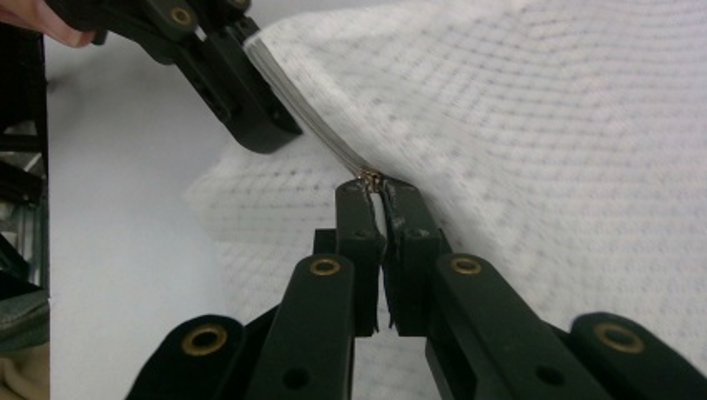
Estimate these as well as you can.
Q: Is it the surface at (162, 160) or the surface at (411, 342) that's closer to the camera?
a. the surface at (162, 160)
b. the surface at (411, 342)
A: b
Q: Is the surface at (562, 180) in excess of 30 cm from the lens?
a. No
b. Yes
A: a
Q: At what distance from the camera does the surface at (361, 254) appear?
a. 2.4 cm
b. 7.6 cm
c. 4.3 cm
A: b
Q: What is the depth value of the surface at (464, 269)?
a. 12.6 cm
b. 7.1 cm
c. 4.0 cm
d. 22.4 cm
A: b
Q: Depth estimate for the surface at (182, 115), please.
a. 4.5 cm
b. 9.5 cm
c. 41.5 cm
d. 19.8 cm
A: d
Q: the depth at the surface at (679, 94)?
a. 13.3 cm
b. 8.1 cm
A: a
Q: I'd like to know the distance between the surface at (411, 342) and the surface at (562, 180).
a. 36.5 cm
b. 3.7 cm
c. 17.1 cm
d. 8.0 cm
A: d
